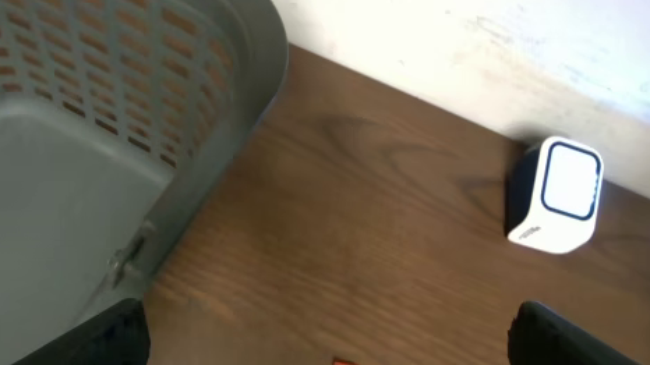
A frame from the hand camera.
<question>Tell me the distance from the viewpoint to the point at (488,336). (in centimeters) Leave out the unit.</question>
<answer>51</answer>
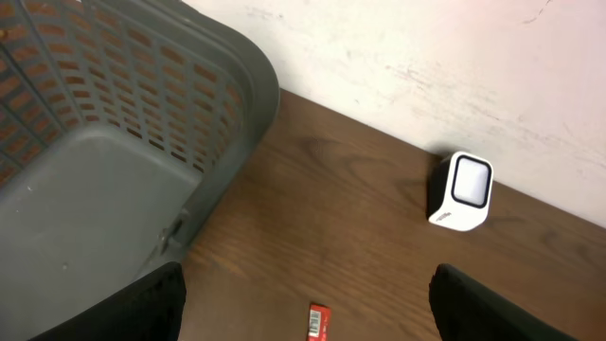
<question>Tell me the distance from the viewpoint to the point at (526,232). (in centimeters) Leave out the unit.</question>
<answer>62</answer>
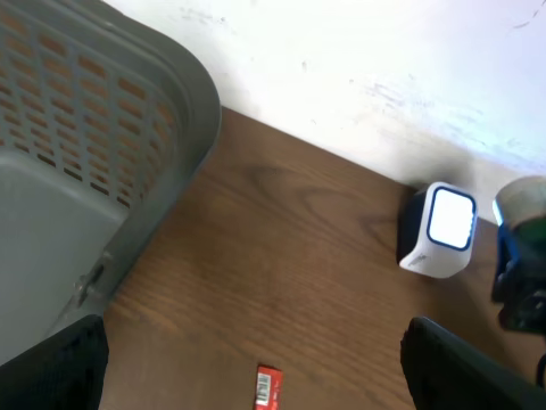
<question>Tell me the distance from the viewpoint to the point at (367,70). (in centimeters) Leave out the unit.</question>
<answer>49</answer>
